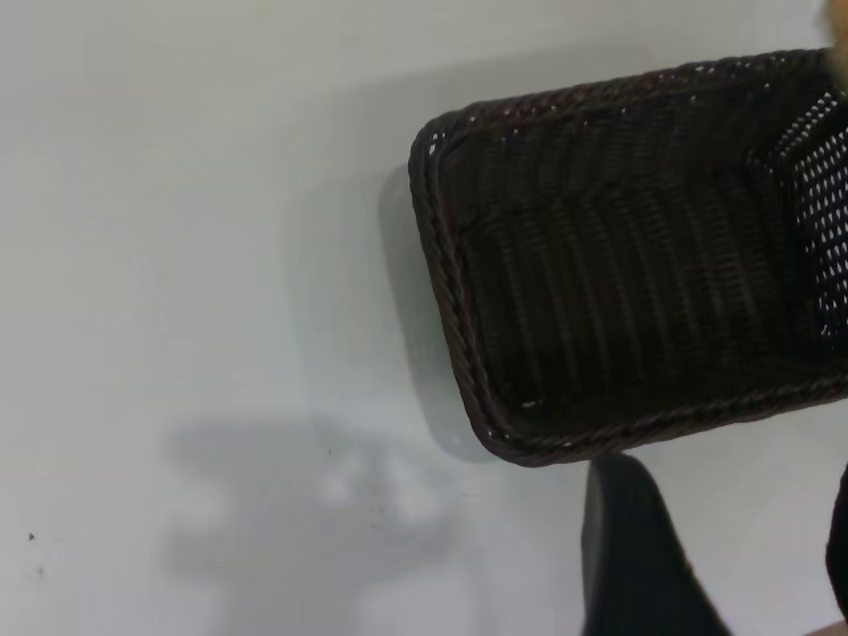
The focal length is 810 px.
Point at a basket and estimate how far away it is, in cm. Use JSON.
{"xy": [636, 265], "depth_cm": 52.6}
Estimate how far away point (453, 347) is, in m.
0.425
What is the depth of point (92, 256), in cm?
49.8
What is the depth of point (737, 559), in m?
0.529
